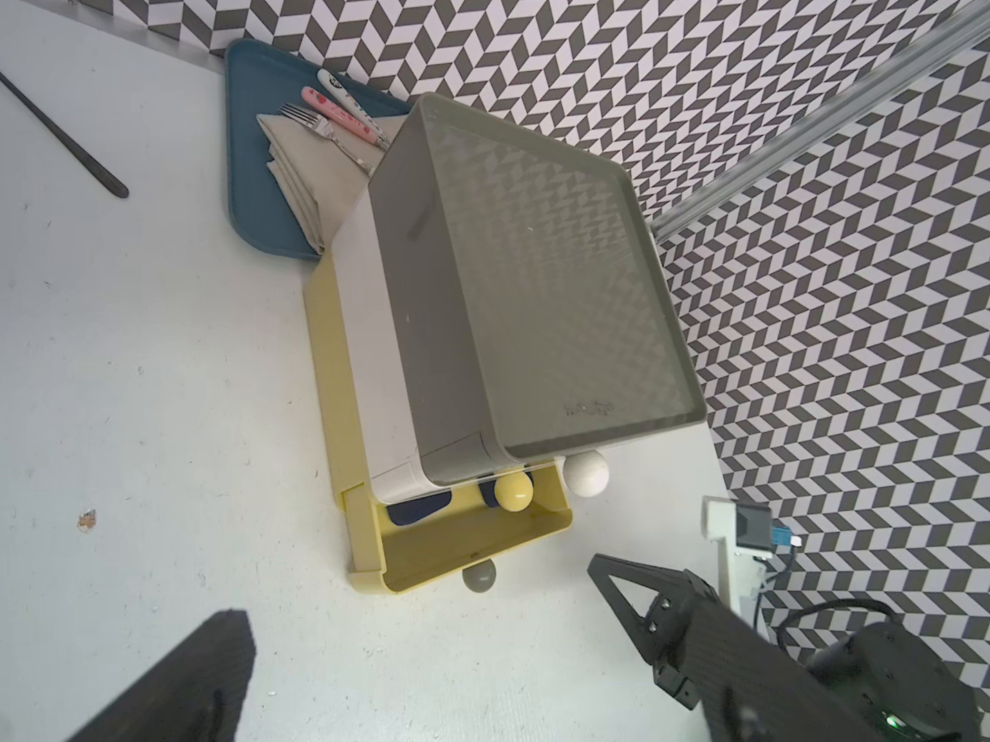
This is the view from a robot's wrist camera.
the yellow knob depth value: 352 millimetres.
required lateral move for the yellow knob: Right.
